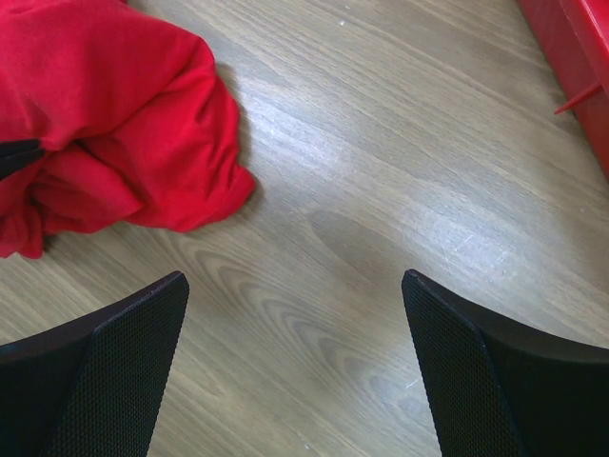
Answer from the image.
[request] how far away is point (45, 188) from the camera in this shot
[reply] 25.6cm.
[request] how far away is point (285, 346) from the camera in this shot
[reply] 25.8cm.
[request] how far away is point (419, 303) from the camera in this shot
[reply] 12.9cm.
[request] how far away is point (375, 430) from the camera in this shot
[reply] 24.6cm.
